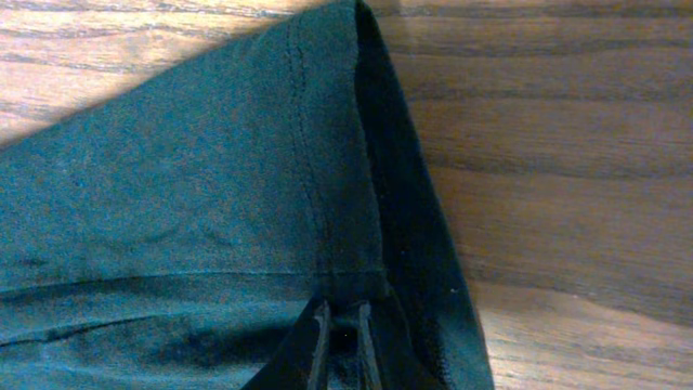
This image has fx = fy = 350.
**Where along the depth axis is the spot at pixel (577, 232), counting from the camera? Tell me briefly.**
Estimated at 0.087 m.

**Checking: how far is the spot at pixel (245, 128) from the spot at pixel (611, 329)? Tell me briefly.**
I get 0.110 m.

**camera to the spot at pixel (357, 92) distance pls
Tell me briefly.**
The spot at pixel (357, 92) sits about 0.088 m away.

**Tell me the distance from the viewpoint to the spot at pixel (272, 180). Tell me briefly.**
I'd say 0.098 m.

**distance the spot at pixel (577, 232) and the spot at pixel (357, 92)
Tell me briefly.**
My estimate is 0.065 m.

